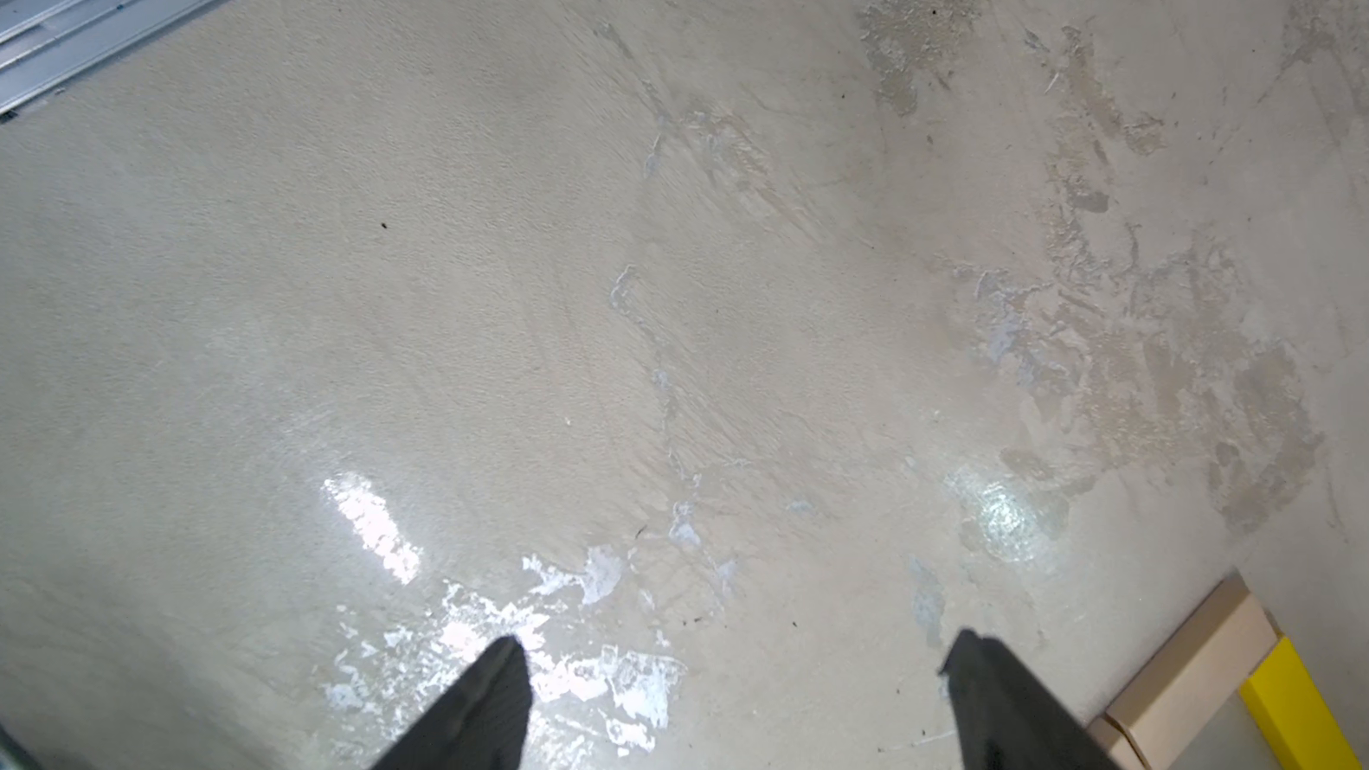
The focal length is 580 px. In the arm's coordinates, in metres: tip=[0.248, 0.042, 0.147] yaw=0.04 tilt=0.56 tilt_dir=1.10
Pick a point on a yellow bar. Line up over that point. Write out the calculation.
Yellow bar: at (1279, 693)
Spot straight below the gripper: (658, 484)
Error right in the picture ≈ 0.296 m
Error up in the picture ≈ -0.110 m
Picture right, in the arm's axes = (cos(yaw), sin(yaw)) = (cos(0.04), sin(0.04)) = (0.999, 0.040)
Picture up, in the arm's axes = (-sin(yaw), cos(yaw)) = (-0.040, 0.999)
Move = error right × picture right + error up × picture up = 0.296 × (0.999, 0.040) + (-0.110) × (-0.040, 0.999) = (0.300, -0.098) m
Target = tip + move = (0.248, 0.042) + (0.300, -0.098) = (0.548, -0.056) m
Length of the move = √(0.300² + (-0.098)²) = 0.316 m
Lined up before the move (within 0.02 m)? 0.316 ≥ 0.02, so no
